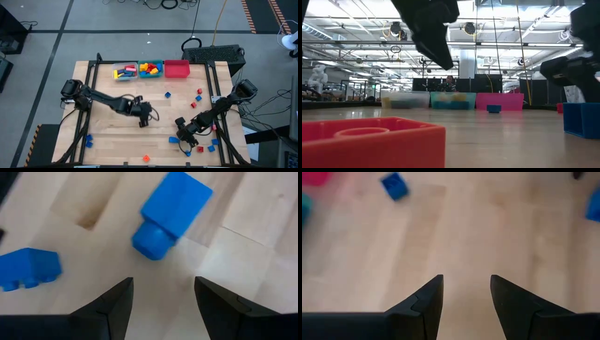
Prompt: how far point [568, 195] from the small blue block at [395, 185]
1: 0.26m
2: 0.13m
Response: 1: 0.26m

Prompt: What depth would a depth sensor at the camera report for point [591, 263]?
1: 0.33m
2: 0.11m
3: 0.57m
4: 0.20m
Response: 4: 0.20m

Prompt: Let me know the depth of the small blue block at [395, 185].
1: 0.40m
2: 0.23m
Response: 2: 0.23m

